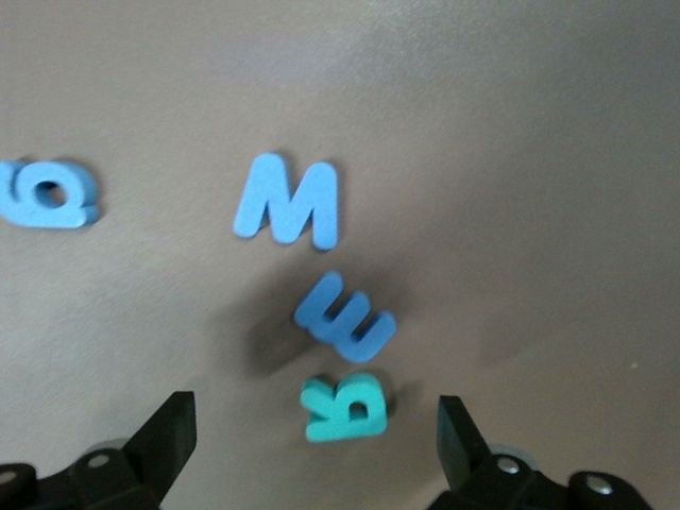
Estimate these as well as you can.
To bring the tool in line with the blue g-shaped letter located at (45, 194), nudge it left.
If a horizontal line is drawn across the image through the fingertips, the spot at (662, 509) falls below it.
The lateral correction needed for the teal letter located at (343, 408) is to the right.
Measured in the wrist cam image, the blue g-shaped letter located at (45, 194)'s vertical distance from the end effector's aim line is 3.4 in up.
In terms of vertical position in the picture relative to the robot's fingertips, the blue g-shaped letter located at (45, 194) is further up.
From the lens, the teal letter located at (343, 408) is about 6.6 in away.
